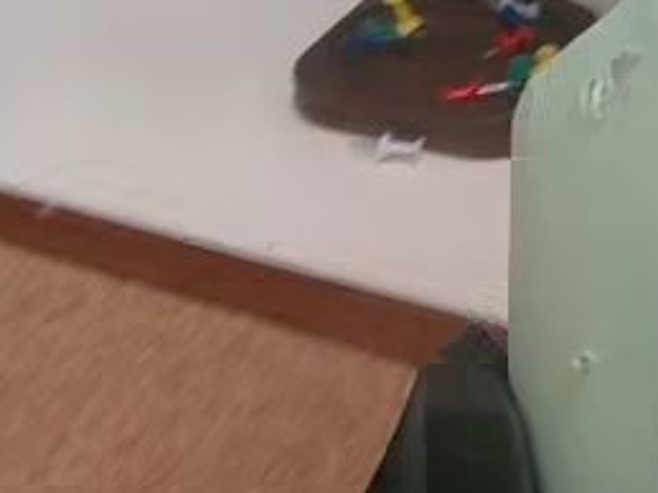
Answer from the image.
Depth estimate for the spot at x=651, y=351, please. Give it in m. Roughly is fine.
I'd estimate 0.06 m.
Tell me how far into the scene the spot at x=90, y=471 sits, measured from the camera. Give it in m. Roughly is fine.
I'd say 0.20 m.
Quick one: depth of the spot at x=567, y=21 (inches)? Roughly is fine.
13 in from the camera.
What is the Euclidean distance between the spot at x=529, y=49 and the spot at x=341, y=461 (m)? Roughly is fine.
That's roughly 0.17 m.
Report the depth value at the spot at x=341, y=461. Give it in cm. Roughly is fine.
Looks like 19 cm.
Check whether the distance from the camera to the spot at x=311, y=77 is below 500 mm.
Yep.
